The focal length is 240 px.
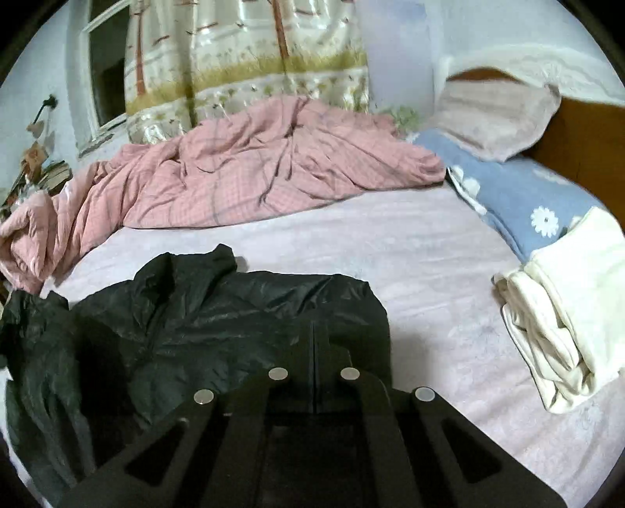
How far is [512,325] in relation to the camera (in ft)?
0.65

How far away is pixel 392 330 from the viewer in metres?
0.23

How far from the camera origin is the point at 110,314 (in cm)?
25.3

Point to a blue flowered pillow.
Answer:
(520,203)

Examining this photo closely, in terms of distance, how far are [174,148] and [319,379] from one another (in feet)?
2.37

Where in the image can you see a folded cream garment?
(559, 324)

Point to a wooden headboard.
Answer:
[582,152]

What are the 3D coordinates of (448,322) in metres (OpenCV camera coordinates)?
(0.152, 0.066, 0.230)

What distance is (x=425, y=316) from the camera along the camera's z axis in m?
0.24

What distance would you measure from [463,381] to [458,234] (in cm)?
25.9

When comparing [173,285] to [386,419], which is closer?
[386,419]

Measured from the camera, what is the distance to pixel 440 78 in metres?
0.82

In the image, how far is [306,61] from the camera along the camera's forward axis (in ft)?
2.55

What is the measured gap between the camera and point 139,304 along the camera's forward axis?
0.855 feet

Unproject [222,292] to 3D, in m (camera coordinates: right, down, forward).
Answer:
(-0.104, 0.035, 0.267)

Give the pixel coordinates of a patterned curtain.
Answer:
(242, 59)

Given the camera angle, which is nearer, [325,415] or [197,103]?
[325,415]

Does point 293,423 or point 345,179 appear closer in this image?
point 293,423

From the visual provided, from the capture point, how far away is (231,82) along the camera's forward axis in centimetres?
78.4

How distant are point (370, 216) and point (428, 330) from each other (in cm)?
24.0

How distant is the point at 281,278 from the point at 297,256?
94 mm

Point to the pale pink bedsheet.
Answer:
[391, 242]

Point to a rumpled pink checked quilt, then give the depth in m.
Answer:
(254, 168), 0.460 m
